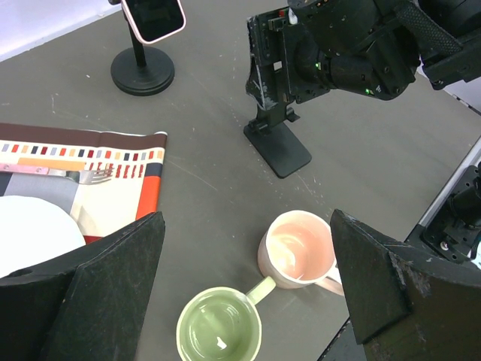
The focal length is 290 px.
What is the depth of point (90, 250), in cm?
9.4
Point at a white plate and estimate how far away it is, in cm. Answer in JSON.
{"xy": [37, 232], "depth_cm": 37.9}
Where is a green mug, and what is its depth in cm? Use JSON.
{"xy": [219, 327], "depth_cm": 37.0}
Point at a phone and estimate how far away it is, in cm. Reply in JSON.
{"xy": [154, 20], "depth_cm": 38.8}
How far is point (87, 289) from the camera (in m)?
0.08
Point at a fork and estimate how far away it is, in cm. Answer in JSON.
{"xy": [83, 177], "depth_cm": 44.0}
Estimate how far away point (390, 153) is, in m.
0.53
